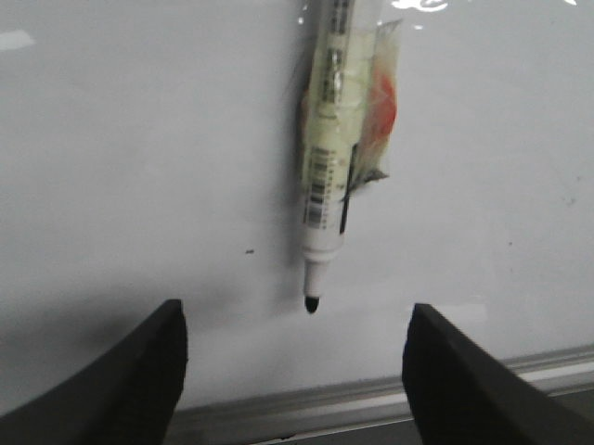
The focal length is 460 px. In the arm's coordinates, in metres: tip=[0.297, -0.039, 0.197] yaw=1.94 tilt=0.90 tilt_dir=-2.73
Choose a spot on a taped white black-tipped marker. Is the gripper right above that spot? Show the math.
Taped white black-tipped marker: pixel (325, 176)
Where the gripper would land: (298, 392)
Gap right in the picture ≈ 0.008 m
Gap up in the picture ≈ 0.042 m
Picture right, in the arm's axes = (cos(yaw), sin(yaw)) = (cos(1.94), sin(1.94)) = (-0.361, 0.933)
Picture up, in the arm's axes = (-sin(yaw), cos(yaw)) = (-0.933, -0.361)
Move = gap right × picture right + gap up × picture up = 0.008 × (-0.361, 0.933) + 0.042 × (-0.933, -0.361) = (-0.042, -0.008) m
Goal = tip + move = (0.297, -0.039) + (-0.042, -0.008) = (0.255, -0.047) m
Distance to move = √((-0.042)² + (-0.008)²) = 0.043 m
Lined up (within 0.02 m)? 0.043 ≥ 0.02, so no
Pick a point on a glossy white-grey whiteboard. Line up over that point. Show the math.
Glossy white-grey whiteboard: pixel (139, 167)
Where the gripper would land: (298, 392)
Gap right in the picture ≈ -0.051 m
Gap up in the picture ≈ 0.054 m
Picture right, in the arm's axes = (cos(yaw), sin(yaw)) = (cos(1.94), sin(1.94)) = (-0.361, 0.933)
Picture up, in the arm's axes = (-sin(yaw), cos(yaw)) = (-0.933, -0.361)
Move = gap right × picture right + gap up × picture up = -0.051 × (-0.361, 0.933) + 0.054 × (-0.933, -0.361) = (-0.032, -0.067) m
Goal = tip + move = (0.297, -0.039) + (-0.032, -0.067) = (0.265, -0.106) m
Distance to move = √((-0.032)² + (-0.067)²) = 0.074 m
Lined up before the move (within 0.02 m)? 0.074 ≥ 0.02, so no
